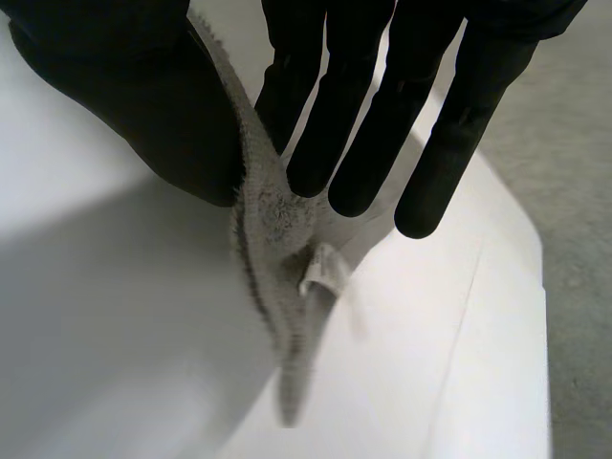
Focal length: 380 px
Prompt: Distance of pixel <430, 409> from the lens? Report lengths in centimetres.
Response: 24.1 cm

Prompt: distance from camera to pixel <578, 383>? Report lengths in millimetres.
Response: 721 mm

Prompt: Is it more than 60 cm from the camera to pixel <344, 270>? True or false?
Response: false

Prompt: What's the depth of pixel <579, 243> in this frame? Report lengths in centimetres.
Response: 61.3 cm

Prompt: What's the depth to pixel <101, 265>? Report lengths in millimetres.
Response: 157 mm

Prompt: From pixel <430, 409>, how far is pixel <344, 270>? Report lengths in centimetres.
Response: 10.5 cm

